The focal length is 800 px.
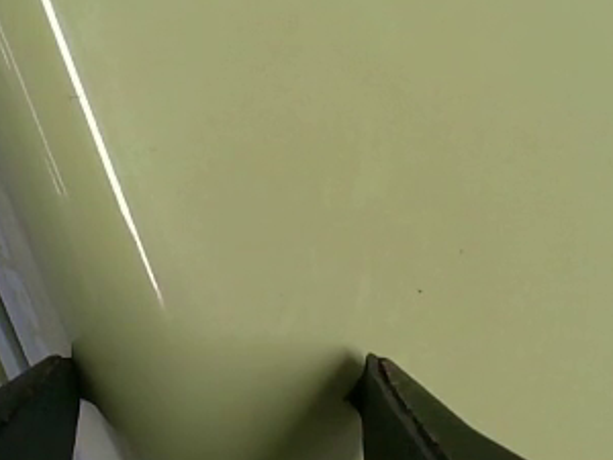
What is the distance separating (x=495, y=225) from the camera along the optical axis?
0.166 meters

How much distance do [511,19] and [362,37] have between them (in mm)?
36

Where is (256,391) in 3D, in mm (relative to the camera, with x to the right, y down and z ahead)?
(-9, 29, 140)

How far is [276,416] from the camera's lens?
14.2 cm

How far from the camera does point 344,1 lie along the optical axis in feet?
0.481

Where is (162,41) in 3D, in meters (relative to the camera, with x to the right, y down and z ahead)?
(-0.023, -0.030, 0.130)

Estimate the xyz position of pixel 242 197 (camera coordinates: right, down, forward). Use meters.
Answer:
(-0.011, -0.005, 0.137)

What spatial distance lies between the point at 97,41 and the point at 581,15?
105 millimetres

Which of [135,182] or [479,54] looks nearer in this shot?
[135,182]

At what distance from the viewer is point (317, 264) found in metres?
0.145

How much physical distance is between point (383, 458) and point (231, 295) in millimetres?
37

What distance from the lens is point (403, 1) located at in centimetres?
15.3

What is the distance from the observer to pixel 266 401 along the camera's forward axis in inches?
5.54

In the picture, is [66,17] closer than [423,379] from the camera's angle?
Yes

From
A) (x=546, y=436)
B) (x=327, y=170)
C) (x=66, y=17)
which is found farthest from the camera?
(x=546, y=436)

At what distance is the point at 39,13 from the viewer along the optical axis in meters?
0.122

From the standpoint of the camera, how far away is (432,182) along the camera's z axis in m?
0.157

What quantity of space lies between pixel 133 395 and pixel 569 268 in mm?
98

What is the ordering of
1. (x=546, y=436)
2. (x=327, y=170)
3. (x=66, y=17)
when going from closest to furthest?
(x=66, y=17), (x=327, y=170), (x=546, y=436)

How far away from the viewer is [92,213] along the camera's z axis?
0.416ft

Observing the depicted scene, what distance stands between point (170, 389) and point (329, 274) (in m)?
0.036

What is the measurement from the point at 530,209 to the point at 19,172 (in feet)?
0.335
